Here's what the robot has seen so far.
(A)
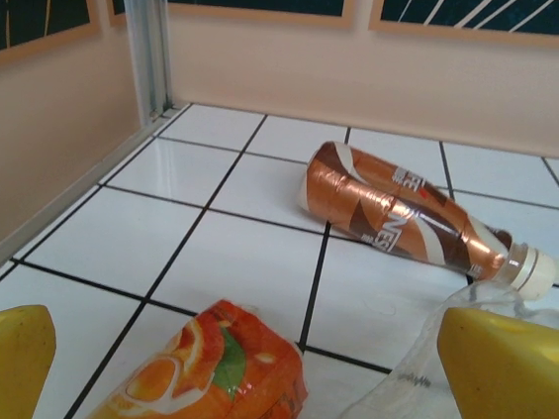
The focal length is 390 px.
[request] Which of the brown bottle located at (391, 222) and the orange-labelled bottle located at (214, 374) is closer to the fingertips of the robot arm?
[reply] the orange-labelled bottle
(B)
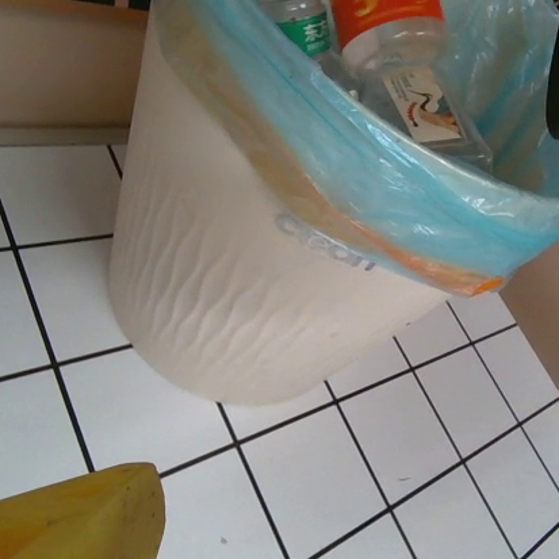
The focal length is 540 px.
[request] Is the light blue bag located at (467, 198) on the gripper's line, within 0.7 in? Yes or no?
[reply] no
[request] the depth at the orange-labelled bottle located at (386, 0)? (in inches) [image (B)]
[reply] about 9.7 in
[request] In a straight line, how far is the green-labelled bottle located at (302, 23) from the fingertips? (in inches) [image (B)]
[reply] about 10.4 in
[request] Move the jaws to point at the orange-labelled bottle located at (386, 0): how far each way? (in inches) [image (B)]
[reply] right 0.4 in / up 3.3 in
